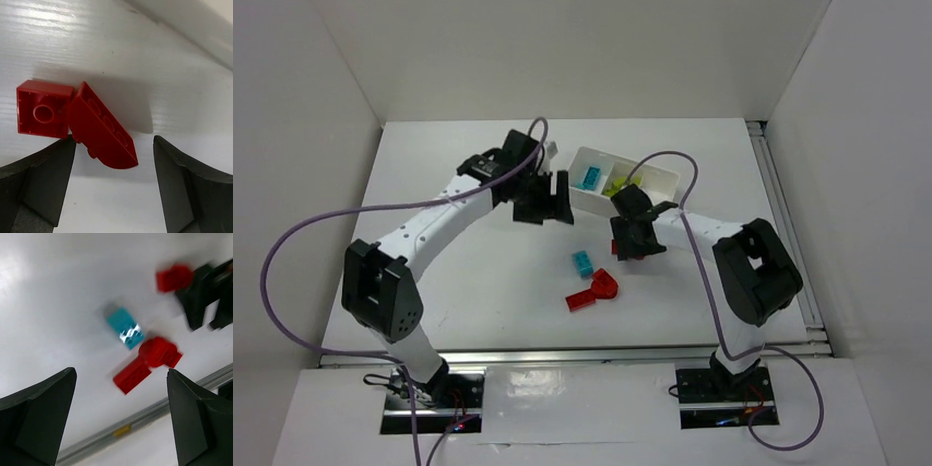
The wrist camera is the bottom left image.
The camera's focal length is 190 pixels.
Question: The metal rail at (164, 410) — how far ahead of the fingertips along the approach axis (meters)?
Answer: 0.087 m.

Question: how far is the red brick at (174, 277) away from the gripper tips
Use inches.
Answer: 8.0 in.

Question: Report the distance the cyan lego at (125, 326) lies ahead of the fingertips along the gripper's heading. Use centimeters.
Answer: 11.3 cm.

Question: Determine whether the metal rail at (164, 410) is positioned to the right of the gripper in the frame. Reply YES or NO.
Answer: YES.

